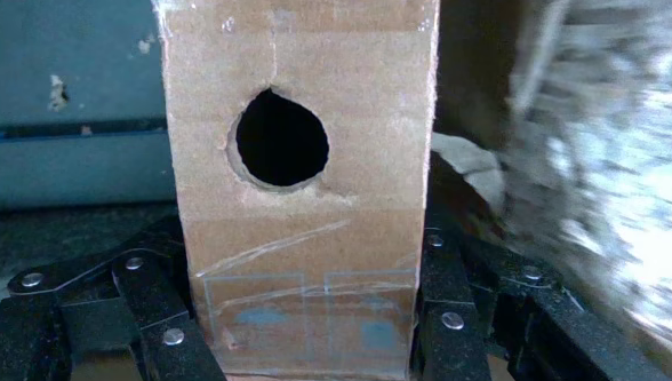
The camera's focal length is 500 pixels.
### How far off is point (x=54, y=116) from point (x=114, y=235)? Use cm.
7.4

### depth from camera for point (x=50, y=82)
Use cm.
24.1

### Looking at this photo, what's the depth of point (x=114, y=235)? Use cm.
23.4

